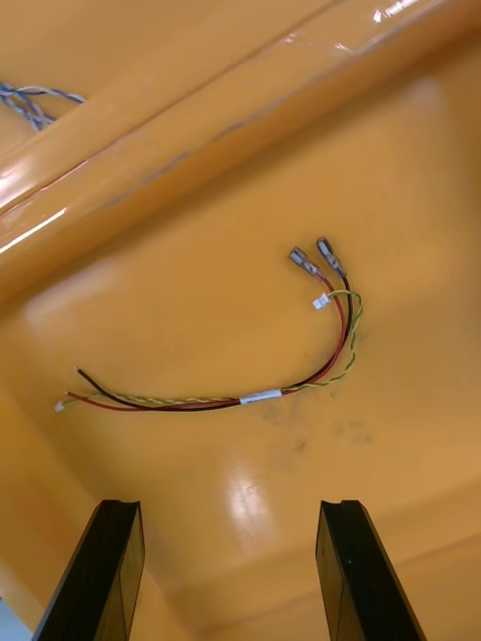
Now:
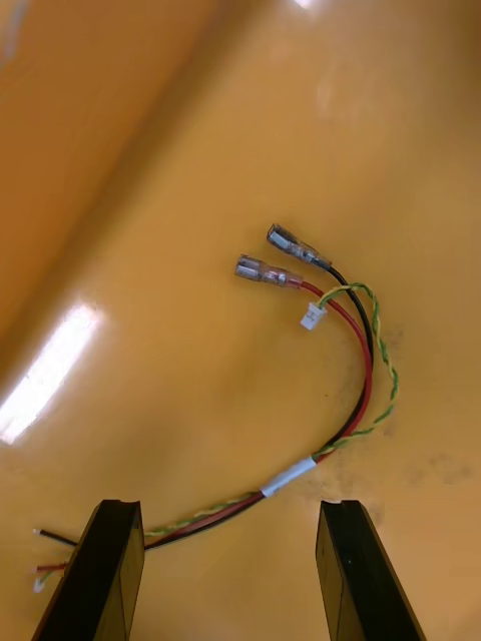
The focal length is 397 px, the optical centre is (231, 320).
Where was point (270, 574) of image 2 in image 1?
[217, 459]
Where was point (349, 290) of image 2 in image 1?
[349, 295]
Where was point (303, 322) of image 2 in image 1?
[314, 302]
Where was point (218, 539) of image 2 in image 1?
[196, 421]
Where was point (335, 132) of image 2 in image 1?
[382, 199]
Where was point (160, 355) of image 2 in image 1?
[218, 285]
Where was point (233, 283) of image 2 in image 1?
[283, 261]
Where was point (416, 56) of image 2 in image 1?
[444, 178]
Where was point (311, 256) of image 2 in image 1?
[336, 265]
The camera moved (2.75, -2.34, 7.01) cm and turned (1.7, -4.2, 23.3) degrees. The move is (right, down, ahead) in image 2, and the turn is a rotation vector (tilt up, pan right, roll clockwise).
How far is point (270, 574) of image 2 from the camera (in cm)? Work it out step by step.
Same point in image 1: (217, 459)
Lens distortion: small
With the camera's turn undone = (217, 459) rotated by (-1.7, 4.2, -23.3) degrees = (305, 461)
Disparity in y = 461 - 574 = -113 px
Pixels from centre = 461 - 320 = 141 px
Depth = (focal length * move down - pixels from centre * move ahead) / disparity = (397 * (-2.34) - 141 * 7.01) / (-113) = (-928.98 - 988.41) / (-113) = -1917.39 / (-113) = 17.0 cm
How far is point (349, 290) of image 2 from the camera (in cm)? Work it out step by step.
Same point in image 1: (349, 295)
Lens distortion: small
With the camera's turn undone = (349, 295) rotated by (-1.7, 4.2, -23.3) degrees = (362, 255)
Disparity in y = 255 - 290 = -35 px
Pixels from centre = 255 - 320 = -65 px
Depth = (focal length * move down - pixels from centre * move ahead) / disparity = (397 * (-2.34) - (-65) * 7.01) / (-35) = (-928.98 - (-455.65)) / (-35) = -473.33 / (-35) = 13.5 cm
